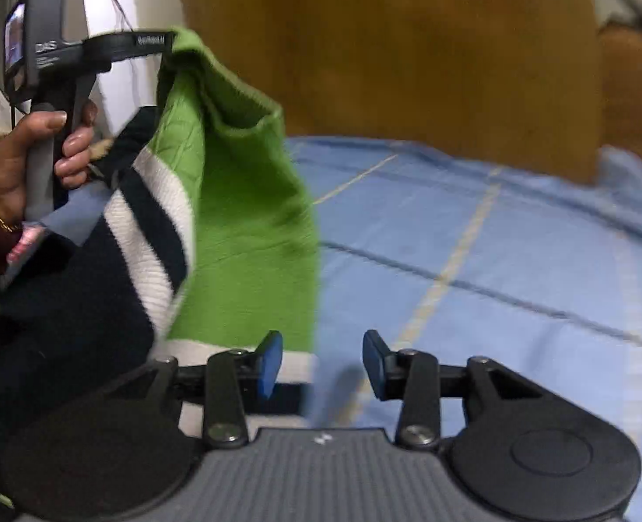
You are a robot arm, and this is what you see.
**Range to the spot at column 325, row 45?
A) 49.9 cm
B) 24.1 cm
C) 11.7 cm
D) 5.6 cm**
A

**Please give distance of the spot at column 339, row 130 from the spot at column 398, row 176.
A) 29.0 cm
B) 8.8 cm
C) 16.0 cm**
A

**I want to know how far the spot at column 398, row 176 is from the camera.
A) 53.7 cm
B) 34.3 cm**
B

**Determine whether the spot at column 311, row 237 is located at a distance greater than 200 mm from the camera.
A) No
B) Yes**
B

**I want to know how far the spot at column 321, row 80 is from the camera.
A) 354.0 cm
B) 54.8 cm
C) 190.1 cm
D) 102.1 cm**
B

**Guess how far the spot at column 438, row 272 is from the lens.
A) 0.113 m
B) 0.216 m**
B

